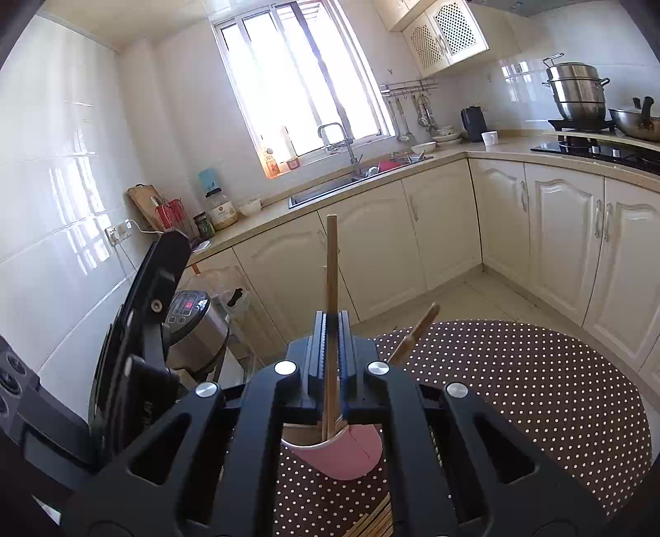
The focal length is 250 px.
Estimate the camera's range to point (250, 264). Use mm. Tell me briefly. About 1140 mm from the camera.
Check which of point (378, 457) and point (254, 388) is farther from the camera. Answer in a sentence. It's point (378, 457).
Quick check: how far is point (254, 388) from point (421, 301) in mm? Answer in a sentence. I'd say 1448 mm.
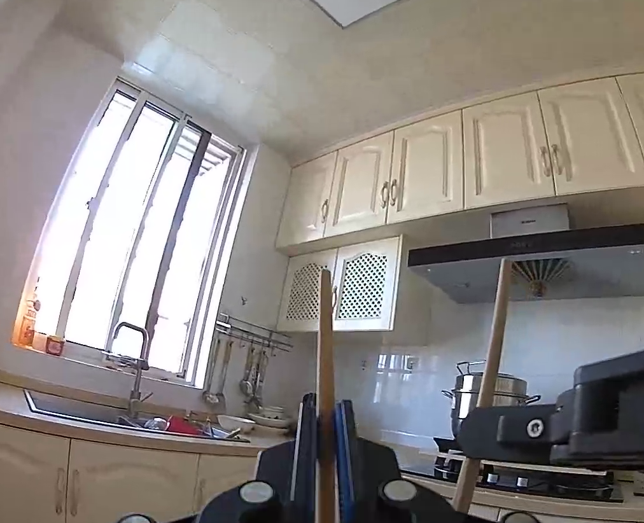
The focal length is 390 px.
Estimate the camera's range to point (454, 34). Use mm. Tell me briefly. About 1326 mm from the camera.
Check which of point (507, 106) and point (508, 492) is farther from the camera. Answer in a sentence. It's point (507, 106).
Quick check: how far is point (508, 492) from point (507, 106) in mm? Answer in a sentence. I'd say 1488 mm.
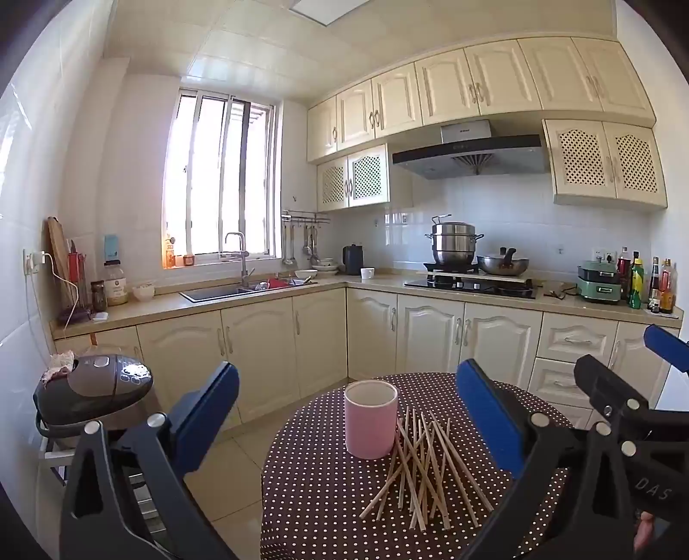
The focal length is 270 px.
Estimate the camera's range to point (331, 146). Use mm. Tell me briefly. About 1927 mm from the camera.
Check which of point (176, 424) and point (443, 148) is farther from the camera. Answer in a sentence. It's point (443, 148).
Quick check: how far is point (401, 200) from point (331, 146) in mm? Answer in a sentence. I'd say 725 mm.
